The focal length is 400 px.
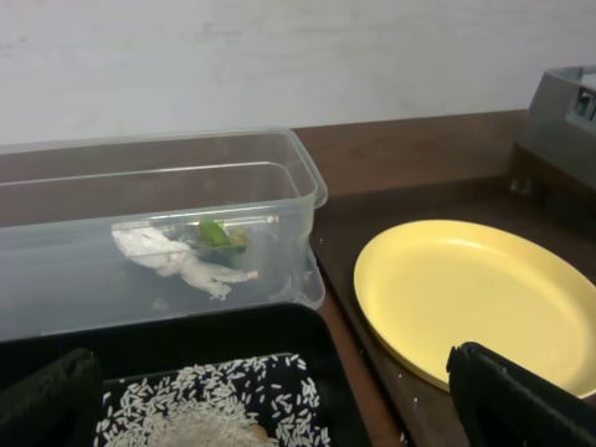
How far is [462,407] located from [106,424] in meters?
0.223

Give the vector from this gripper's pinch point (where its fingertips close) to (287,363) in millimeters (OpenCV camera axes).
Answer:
(-1, 61, 180)

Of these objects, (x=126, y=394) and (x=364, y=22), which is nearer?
(x=126, y=394)

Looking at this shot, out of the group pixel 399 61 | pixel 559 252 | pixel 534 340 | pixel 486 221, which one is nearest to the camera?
pixel 534 340

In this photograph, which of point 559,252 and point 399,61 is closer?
point 559,252

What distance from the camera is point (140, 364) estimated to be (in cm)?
25.8

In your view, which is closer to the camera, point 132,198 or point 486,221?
point 132,198

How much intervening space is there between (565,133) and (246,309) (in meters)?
0.483

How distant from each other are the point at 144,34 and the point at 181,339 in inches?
16.26

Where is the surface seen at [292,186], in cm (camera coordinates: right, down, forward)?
(-0.5, -3.0, 33.0)

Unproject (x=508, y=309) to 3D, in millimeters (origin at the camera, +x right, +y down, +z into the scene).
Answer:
(164, 67, 324)

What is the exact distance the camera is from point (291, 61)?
1.856 ft

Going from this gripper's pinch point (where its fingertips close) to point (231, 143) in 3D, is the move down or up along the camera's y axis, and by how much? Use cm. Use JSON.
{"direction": "up", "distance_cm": 10.5}

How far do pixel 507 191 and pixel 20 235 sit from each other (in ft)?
1.555

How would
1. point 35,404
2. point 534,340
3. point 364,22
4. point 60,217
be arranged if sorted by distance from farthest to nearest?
point 364,22, point 60,217, point 534,340, point 35,404

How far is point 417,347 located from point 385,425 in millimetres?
66

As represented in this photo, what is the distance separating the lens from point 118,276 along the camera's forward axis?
0.857ft

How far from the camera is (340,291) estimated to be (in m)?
0.330

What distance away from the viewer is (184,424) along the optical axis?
0.235m

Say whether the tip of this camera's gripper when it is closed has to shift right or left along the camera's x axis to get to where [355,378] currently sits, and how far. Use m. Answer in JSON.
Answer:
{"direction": "right", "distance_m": 0.045}

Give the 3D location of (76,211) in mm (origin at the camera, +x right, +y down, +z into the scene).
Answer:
(-201, -11, 353)

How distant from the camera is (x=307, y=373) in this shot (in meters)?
0.269

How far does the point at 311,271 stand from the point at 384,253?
0.226ft

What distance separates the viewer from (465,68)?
2.127 feet

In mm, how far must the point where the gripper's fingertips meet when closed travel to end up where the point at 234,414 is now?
172

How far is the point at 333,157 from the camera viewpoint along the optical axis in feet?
1.790

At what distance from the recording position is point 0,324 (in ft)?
0.860
